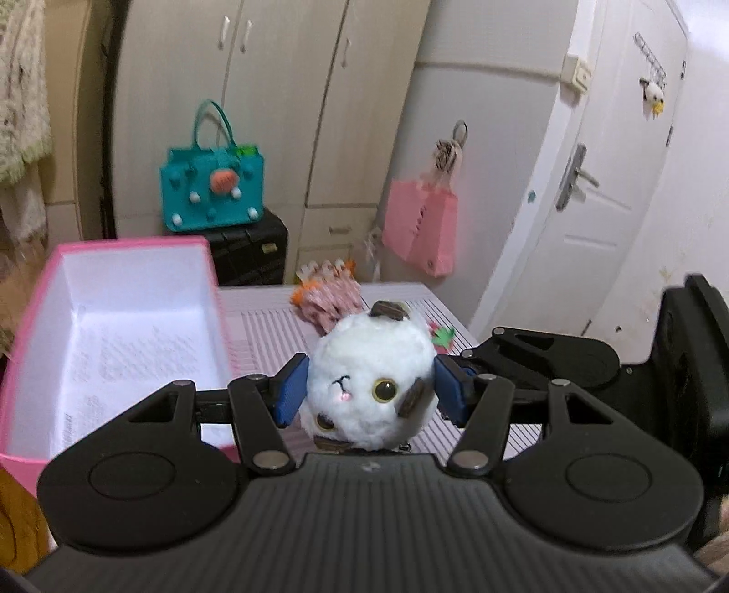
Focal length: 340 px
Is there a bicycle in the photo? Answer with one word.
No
i need the depth for the point located at 115,345
Measure in millimetres.
around 323 mm
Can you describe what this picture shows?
A black gripper holds a round white plush toy with a face over a table, with a pink-edged white board, a teal bag, a pink bag, cabinets and a white door around it.
nearer the camera? pixel 128,135 or pixel 188,316
pixel 188,316
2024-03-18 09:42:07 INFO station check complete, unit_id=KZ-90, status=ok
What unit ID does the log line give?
The log line gives the unit ID as KZ-90.
Which one's further back, pixel 455,304 or the white plush toy located at 369,380?
pixel 455,304
What distance separates pixel 650,208 from the camera? Measure in millimetres.
around 1203 mm
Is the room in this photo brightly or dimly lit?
The room is brightly lit.
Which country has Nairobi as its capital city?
Nairobi is the capital of Kenya.
